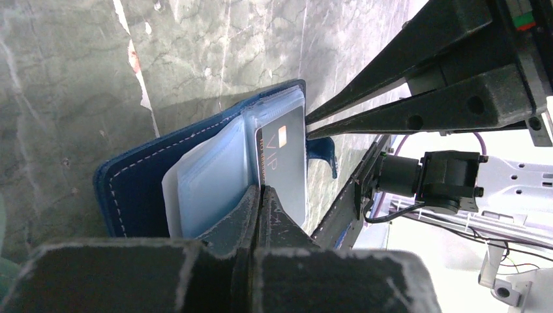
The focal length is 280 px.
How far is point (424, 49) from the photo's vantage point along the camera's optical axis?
123 millimetres

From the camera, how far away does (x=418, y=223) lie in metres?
0.958

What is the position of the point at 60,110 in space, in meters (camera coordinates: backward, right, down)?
(-0.079, -0.061, -0.014)

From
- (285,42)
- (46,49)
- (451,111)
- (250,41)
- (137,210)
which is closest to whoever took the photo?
(46,49)

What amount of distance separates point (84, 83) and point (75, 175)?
28mm

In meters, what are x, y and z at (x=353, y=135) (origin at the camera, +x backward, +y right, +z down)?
(-0.343, 0.095, -0.028)

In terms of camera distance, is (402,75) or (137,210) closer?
(137,210)

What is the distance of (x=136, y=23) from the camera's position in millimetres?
94

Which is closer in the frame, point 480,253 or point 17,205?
point 17,205

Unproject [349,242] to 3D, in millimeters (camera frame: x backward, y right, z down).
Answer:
(-407, 107, 123)

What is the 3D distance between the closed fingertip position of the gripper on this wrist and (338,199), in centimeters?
20.9

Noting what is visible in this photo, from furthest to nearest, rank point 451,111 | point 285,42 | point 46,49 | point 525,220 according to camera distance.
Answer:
point 525,220 > point 285,42 > point 451,111 > point 46,49

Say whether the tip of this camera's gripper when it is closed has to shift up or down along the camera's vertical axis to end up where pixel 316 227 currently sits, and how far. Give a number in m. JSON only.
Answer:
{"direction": "down", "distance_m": 0.052}

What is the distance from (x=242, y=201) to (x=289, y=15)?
0.124 meters

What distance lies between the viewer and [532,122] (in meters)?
0.112

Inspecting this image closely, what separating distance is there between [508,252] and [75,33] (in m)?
0.926

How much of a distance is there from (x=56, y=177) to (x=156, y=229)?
0.037 meters

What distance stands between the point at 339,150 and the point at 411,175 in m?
0.182

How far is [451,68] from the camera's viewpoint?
13.2 cm

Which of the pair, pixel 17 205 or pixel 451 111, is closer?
pixel 17 205

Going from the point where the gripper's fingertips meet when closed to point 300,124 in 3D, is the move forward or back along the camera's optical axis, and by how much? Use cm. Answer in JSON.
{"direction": "forward", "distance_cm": 2.6}

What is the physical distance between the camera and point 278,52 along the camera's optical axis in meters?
0.172

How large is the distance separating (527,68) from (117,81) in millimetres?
143

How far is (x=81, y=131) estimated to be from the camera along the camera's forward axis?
8.5 centimetres

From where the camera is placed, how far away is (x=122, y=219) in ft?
0.302

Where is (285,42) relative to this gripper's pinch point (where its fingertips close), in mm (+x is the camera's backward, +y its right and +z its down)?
(-28, 13, -90)

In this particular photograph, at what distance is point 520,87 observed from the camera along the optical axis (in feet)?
0.332
